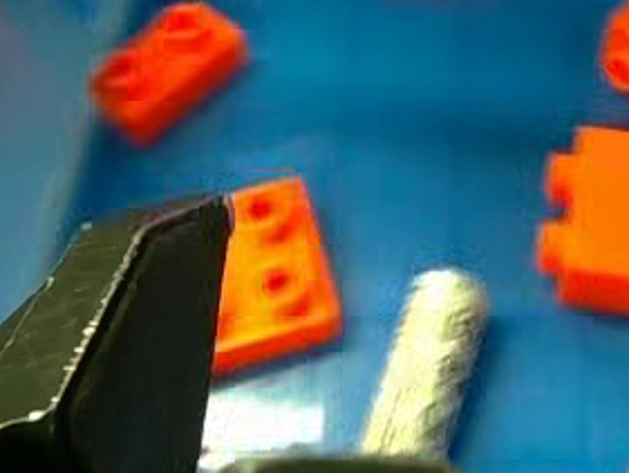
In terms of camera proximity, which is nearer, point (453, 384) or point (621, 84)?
point (453, 384)

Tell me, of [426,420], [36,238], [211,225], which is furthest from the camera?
[36,238]

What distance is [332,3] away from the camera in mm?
224

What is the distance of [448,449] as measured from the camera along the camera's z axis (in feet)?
0.510

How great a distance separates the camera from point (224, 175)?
0.195 metres

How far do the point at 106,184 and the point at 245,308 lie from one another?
0.051 metres

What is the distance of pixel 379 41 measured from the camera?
216 millimetres

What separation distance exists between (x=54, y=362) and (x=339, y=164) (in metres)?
0.134

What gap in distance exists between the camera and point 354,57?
0.702 ft

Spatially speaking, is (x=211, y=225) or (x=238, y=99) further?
(x=238, y=99)

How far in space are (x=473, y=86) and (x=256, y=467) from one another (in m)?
0.163

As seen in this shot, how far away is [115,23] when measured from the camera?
225 mm

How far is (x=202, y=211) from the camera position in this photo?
91 millimetres

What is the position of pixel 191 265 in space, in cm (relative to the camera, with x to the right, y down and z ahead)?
(-1.1, 0.3, 8.6)

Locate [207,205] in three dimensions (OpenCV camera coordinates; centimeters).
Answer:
(-1.1, -0.3, 9.2)

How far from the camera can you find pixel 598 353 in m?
0.161

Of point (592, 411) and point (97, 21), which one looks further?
point (97, 21)

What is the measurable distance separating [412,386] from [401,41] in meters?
0.098

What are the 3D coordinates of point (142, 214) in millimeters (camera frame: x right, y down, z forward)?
(-15, -2, 83)

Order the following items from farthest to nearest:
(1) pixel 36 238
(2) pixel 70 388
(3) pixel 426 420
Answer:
1. (1) pixel 36 238
2. (3) pixel 426 420
3. (2) pixel 70 388

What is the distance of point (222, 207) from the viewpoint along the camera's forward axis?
98 millimetres

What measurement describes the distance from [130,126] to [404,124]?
2.34 inches

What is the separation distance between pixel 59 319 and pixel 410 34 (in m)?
0.163
